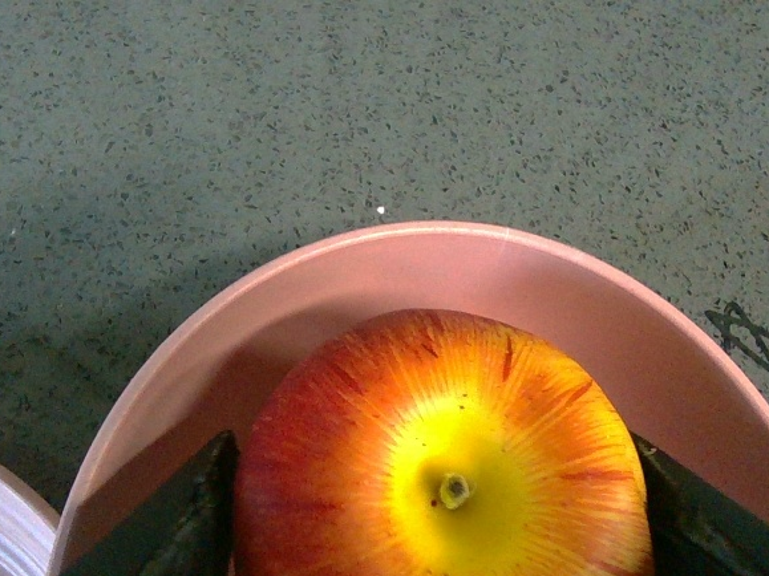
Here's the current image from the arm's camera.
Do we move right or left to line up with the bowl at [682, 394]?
right
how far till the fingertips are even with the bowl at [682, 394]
0.3 in
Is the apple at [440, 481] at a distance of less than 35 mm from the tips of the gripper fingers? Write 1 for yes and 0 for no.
1
